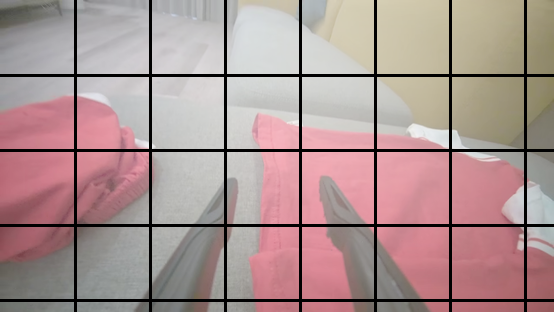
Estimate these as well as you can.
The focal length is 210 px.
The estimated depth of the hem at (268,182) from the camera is 18.7 centimeters.
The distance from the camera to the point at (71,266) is 13.3 centimeters.
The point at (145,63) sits 136.2 centimeters from the camera.
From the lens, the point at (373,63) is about 90.5 centimeters away.
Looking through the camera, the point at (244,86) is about 52.8 centimeters away.
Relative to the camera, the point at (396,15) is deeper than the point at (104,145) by 63.2 centimeters.
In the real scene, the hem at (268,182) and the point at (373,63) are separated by 95.1 centimeters, point to point.
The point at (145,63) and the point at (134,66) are 8.0 centimeters apart.
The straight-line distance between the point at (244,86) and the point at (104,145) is 40.7 centimeters.
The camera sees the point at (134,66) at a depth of 130.5 centimeters.
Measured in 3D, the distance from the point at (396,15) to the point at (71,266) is 111.4 centimeters.
